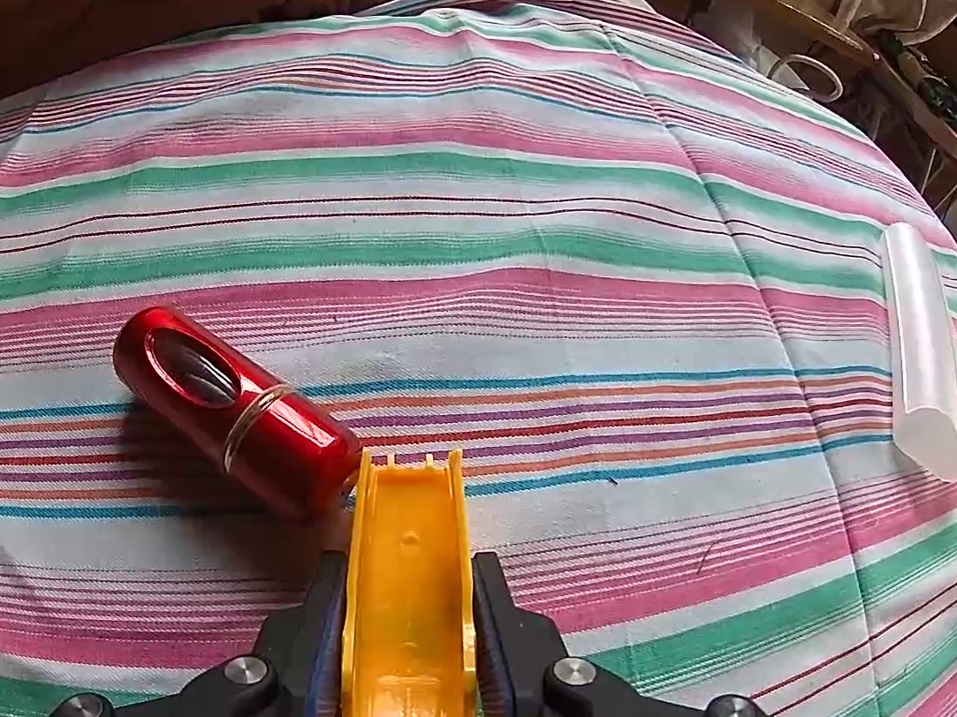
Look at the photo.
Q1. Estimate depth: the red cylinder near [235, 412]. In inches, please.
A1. 4.6 inches

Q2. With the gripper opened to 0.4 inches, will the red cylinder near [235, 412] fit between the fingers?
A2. no

